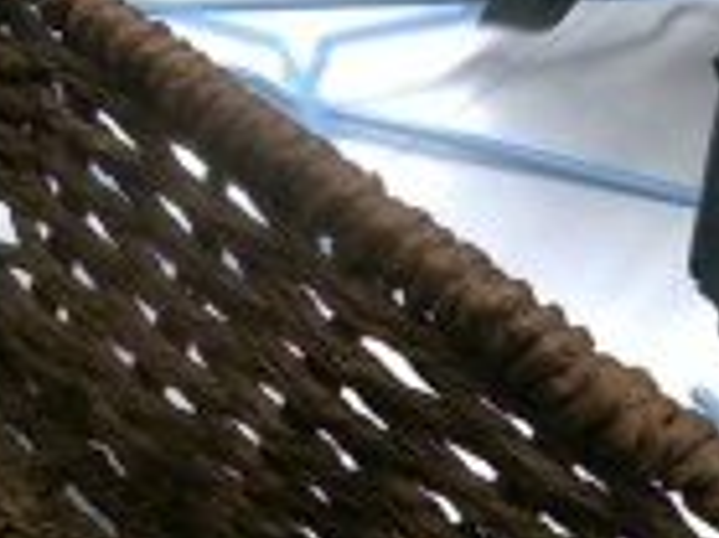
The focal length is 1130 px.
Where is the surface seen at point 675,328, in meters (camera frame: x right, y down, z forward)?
(0.078, 0.014, 0.287)

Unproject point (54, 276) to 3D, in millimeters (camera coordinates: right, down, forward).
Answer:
(-53, 1, 190)

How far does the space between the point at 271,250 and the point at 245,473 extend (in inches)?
1.70

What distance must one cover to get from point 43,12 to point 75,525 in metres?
0.108

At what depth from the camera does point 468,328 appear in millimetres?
129

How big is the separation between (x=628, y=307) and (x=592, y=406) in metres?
0.171

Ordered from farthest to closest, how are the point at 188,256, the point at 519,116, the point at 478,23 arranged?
1. the point at 478,23
2. the point at 519,116
3. the point at 188,256

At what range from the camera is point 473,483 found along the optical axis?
142mm

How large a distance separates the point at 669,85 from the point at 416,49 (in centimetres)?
7.9

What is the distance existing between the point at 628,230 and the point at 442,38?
85mm

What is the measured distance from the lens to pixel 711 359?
0.928 feet

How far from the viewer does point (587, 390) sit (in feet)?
0.403

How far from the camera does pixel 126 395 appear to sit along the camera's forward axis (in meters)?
0.186

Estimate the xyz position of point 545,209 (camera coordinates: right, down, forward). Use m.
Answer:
(0.049, -0.016, 0.305)

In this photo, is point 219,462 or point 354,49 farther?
point 354,49

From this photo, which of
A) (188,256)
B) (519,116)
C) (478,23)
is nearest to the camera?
(188,256)

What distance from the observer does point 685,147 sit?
0.333 m

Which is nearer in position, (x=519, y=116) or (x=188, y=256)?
(x=188, y=256)

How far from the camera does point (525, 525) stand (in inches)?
5.47

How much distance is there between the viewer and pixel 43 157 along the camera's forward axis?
0.180m

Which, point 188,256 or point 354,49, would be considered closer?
point 188,256

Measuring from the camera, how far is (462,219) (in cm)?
29.7

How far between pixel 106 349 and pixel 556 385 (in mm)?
89
